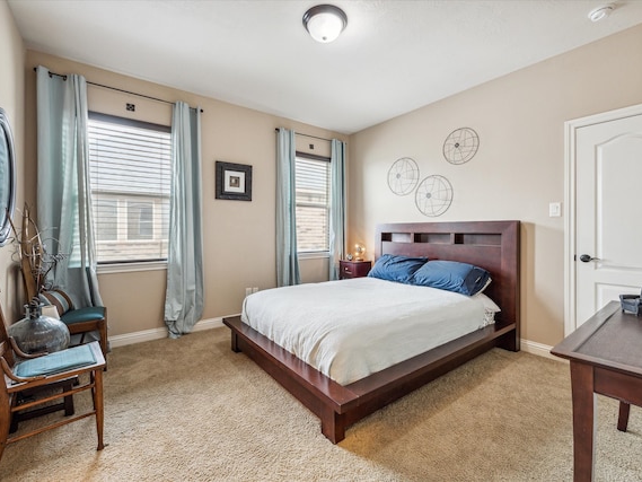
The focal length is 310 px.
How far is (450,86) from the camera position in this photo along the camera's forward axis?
10.9 ft

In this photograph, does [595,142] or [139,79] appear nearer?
[595,142]

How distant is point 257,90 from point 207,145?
0.86 metres

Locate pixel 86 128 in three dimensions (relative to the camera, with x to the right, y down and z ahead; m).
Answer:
(-2.16, -1.04, 2.82)

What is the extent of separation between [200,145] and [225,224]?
95 cm

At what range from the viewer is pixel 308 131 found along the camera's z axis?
14.8ft

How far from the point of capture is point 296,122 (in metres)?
4.36

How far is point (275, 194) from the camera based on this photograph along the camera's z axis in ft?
13.6

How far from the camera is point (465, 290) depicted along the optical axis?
2.83m

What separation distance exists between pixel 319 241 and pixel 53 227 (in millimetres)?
3098

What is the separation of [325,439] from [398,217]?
305 cm

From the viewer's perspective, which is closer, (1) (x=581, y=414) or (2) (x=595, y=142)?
(1) (x=581, y=414)

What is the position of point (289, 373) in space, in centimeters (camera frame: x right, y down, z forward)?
(-21, 85, 198)

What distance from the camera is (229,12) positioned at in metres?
2.22

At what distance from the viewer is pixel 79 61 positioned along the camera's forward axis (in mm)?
2856

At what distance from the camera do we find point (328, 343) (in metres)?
1.87

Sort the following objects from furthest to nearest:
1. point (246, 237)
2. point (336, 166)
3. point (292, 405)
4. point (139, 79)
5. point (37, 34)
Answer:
1. point (336, 166)
2. point (246, 237)
3. point (139, 79)
4. point (37, 34)
5. point (292, 405)

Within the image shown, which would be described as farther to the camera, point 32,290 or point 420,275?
point 420,275

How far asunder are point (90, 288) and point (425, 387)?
303 cm

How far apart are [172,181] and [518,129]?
3596mm

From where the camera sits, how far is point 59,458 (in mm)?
1562

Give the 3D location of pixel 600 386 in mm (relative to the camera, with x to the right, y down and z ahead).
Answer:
(931, 484, 1022)

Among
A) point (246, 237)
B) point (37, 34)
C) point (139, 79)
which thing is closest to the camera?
point (37, 34)
